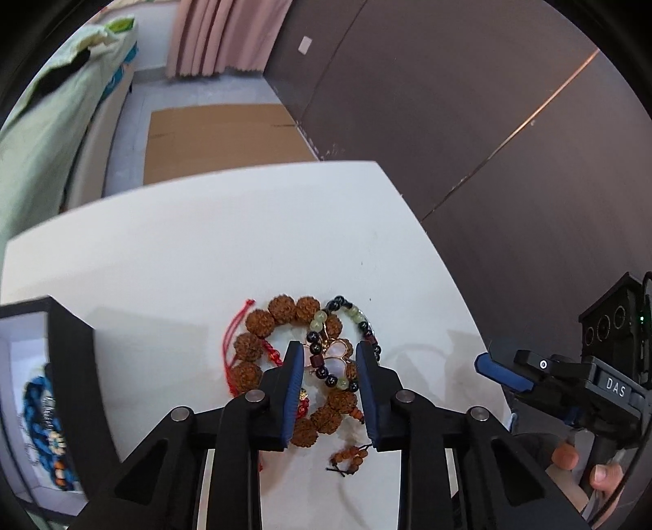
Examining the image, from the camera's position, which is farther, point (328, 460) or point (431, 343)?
point (431, 343)

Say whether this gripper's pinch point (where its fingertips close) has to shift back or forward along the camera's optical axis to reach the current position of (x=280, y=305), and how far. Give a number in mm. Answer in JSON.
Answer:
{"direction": "forward", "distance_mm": 25}

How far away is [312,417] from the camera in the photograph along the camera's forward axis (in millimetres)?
140

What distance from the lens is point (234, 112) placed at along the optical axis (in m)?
0.909

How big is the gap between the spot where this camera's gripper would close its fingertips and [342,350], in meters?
0.024

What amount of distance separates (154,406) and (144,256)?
0.336ft

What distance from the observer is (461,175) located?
0.509 meters

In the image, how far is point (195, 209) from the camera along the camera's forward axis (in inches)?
6.88

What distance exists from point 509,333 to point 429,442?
61.3 centimetres

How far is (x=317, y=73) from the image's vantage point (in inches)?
31.22

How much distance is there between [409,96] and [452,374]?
2.329 feet

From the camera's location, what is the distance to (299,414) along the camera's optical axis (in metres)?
0.143

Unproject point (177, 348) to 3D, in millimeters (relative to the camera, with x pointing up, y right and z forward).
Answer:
(-40, -94, 133)

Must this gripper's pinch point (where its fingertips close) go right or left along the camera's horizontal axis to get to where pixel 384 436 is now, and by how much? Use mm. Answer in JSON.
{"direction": "right", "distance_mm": 18}

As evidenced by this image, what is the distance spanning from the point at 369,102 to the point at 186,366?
859mm

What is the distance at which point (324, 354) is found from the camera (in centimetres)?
15.0

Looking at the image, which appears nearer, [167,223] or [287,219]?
[167,223]

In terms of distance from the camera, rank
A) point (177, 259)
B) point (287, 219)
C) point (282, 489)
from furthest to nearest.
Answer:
point (287, 219) → point (177, 259) → point (282, 489)

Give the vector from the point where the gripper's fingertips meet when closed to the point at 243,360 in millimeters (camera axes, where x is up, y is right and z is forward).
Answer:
(-11, -50, 8)

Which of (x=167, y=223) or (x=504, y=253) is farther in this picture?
(x=504, y=253)

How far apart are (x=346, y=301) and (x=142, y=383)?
153 mm

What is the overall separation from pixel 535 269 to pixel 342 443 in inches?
21.25

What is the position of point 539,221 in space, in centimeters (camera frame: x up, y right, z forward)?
(13.3, 45.0, 37.9)

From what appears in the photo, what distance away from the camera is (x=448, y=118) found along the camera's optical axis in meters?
0.477

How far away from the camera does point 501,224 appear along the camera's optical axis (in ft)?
1.508

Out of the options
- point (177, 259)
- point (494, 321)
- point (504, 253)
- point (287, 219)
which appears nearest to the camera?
point (177, 259)

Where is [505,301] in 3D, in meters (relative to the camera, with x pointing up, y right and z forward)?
(-0.042, 0.427, 0.493)
